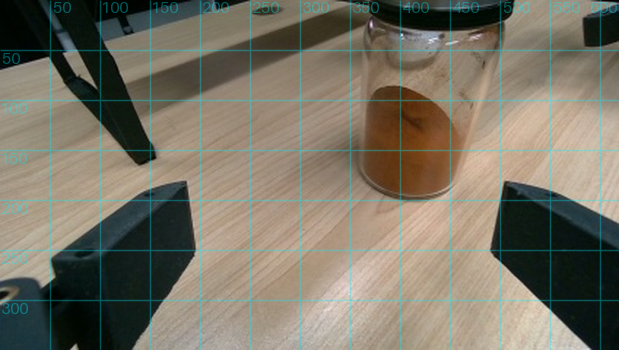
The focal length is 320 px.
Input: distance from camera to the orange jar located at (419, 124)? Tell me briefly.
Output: Depth: 136 mm.
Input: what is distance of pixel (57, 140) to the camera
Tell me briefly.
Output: 225 mm.
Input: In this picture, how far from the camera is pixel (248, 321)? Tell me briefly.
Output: Roughly 121 mm from the viewpoint.
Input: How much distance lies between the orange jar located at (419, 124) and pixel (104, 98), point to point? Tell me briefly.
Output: I get 162 mm.
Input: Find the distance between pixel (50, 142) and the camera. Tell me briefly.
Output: I'd estimate 224 mm.
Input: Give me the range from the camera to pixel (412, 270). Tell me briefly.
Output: The camera is 133 mm from pixel (412, 270).
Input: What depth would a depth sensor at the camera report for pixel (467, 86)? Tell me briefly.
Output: Maybe 126 mm.
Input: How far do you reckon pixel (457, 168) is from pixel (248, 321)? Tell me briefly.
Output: My estimate is 119 mm.
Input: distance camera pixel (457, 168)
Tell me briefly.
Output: Around 157 mm.
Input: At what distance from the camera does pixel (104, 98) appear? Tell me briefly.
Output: Depth: 169 mm.
